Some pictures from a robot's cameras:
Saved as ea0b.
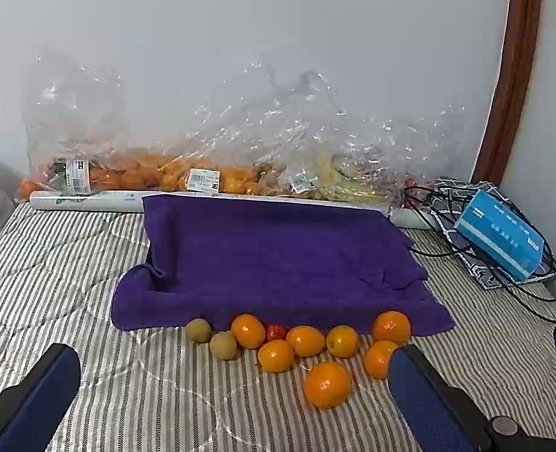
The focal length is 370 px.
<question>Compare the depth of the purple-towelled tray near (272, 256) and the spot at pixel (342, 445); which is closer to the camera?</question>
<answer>The spot at pixel (342, 445).</answer>
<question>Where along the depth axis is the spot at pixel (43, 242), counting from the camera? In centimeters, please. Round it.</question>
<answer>45 centimeters.</answer>
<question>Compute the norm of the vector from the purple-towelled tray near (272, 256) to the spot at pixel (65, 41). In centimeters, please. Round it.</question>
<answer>50 centimeters.</answer>
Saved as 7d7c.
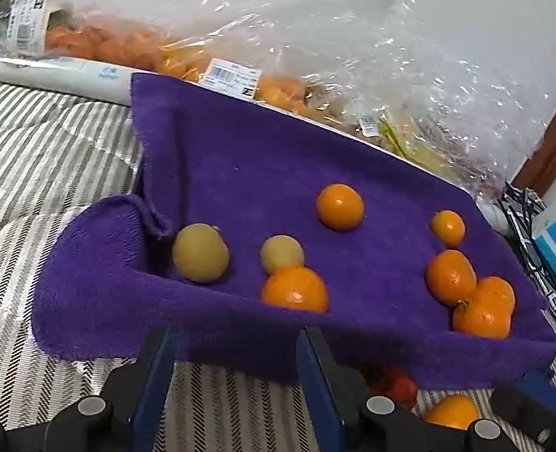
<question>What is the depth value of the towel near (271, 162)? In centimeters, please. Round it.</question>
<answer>30 centimeters.</answer>
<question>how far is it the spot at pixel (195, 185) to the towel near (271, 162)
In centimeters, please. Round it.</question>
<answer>8 centimeters.</answer>
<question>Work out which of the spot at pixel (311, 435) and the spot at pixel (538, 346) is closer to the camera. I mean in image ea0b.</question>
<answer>The spot at pixel (311, 435).</answer>
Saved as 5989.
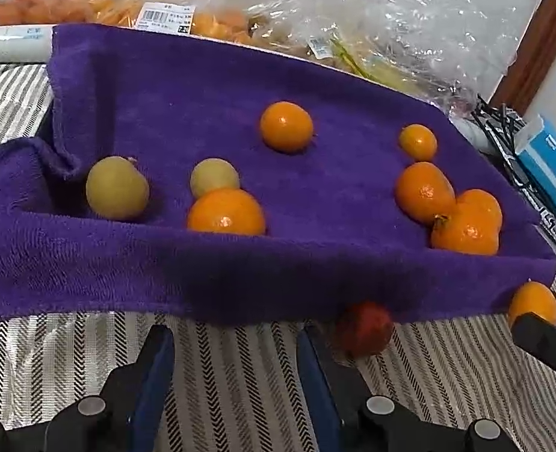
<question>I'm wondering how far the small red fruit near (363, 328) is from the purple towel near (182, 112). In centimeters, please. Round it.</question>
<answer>18 centimeters.</answer>
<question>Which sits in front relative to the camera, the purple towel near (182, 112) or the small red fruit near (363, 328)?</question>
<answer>The small red fruit.</answer>
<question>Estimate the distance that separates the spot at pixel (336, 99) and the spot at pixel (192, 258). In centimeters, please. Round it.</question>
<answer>24 centimeters.</answer>
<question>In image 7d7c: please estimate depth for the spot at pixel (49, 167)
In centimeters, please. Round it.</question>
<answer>20 centimeters.</answer>
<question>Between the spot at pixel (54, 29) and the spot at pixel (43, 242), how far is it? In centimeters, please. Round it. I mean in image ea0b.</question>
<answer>37 centimeters.</answer>
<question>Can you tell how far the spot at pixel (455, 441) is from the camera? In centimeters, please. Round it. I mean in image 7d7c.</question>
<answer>7 centimeters.</answer>
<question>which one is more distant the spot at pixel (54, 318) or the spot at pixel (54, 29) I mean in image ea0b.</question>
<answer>The spot at pixel (54, 29).</answer>
